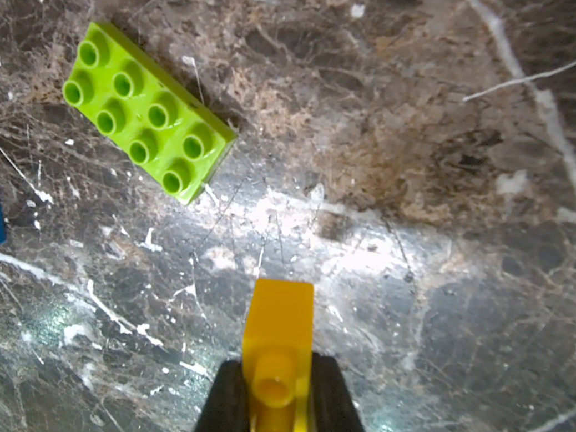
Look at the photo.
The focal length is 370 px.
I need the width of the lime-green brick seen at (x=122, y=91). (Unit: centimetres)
I'd say 3.4 centimetres.
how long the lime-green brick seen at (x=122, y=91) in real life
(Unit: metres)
Roughly 0.062 metres.
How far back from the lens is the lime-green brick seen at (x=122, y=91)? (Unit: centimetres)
About 13.3 centimetres.
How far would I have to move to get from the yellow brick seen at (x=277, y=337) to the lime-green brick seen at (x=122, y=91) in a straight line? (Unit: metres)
Roughly 0.095 metres in a straight line.
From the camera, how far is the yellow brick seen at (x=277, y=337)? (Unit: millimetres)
About 84 millimetres.
